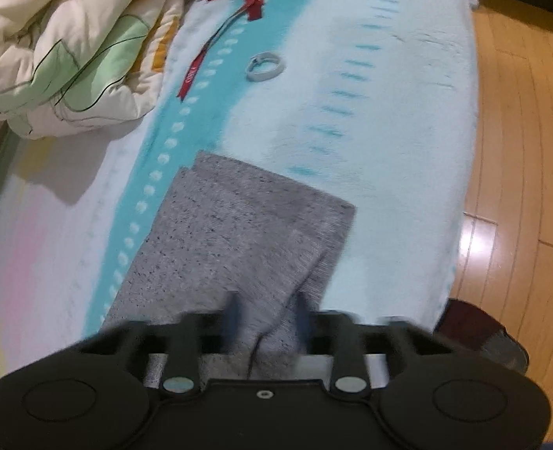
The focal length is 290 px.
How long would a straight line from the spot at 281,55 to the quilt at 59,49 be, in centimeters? Straight line: 21.0 cm.
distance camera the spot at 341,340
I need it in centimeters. Close to 7.6 cm.
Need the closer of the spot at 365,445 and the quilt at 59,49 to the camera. the spot at 365,445
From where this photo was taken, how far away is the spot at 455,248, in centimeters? Roughly 15.3 cm from the viewpoint.
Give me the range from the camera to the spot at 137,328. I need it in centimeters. It's roughly 7.8 cm from the lens.
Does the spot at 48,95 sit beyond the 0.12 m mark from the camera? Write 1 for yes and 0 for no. 1
